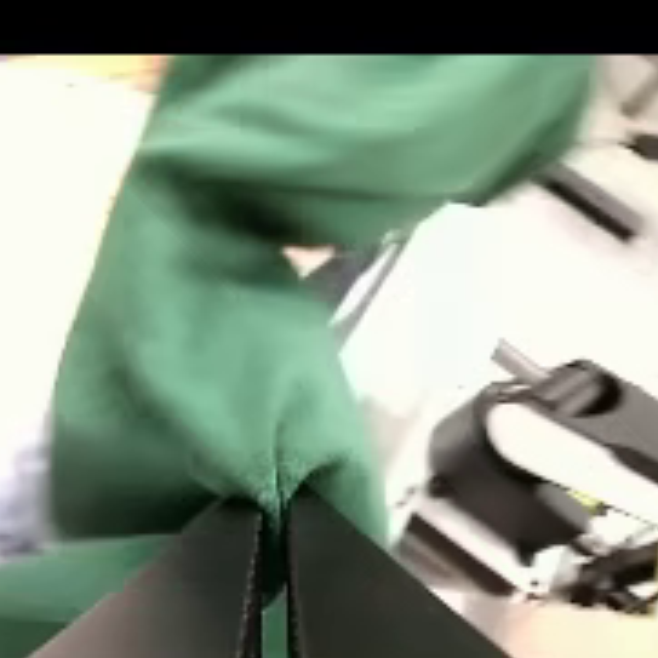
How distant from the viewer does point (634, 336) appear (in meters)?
0.962

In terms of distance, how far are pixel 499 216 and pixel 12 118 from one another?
1.670 feet

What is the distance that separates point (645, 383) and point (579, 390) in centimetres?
34.9

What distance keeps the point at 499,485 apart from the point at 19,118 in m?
0.494

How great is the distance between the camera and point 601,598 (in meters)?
0.749

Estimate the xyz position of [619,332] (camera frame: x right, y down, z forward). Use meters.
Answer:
(0.309, 0.004, 0.954)

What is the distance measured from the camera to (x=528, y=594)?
70.5 centimetres

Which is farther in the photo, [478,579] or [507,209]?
[507,209]

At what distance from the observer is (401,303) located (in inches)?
32.72

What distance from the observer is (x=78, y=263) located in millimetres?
690

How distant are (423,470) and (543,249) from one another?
35.4 centimetres

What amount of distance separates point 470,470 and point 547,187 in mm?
453

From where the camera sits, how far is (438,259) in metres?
0.883

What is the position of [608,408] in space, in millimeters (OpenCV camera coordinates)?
(196, 57, 625)

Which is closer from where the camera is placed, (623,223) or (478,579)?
(478,579)

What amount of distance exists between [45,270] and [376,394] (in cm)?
29.7

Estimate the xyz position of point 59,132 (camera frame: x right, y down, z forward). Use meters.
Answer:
(-0.230, -0.168, 0.743)

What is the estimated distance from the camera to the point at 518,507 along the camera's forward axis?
0.684m

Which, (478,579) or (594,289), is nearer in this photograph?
(478,579)

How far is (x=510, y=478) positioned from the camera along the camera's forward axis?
668mm

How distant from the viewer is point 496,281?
90.8 cm
